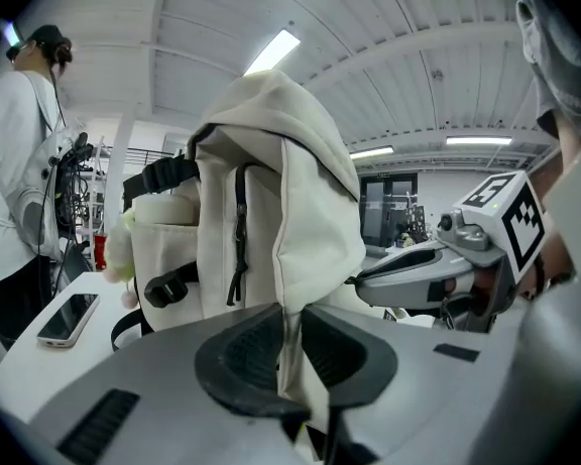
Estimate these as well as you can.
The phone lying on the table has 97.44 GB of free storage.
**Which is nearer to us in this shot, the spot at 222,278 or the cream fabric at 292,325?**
The cream fabric at 292,325

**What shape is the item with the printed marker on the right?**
It is shaped like a cube with cut-off edges.

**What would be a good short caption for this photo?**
Gripper holding a cream bag in a workshop

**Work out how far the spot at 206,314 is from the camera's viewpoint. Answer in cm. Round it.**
14 cm

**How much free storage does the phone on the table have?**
97.44 GB

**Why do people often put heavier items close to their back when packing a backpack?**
It keeps the weight balanced and makes the bag more comfortable to carry.

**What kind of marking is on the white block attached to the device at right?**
Black and white square patterns

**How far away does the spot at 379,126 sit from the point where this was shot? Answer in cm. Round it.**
236 cm

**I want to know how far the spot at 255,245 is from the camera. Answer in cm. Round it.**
13 cm

